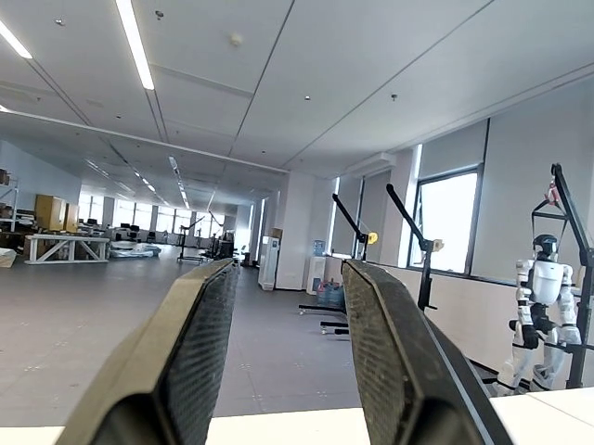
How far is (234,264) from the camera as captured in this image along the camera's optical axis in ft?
0.307

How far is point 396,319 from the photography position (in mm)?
64

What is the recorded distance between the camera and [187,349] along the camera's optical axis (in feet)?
0.202

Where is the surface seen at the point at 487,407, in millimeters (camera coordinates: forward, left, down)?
(58, -40, 34)

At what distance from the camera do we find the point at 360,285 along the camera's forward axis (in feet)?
0.262

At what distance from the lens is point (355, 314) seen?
0.084 metres

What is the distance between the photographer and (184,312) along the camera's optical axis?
0.065 m

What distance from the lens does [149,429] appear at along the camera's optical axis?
0.061 m

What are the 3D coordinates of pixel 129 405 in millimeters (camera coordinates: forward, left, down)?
(58, 34, 33)

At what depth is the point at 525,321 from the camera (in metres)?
1.728

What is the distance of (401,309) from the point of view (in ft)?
0.216
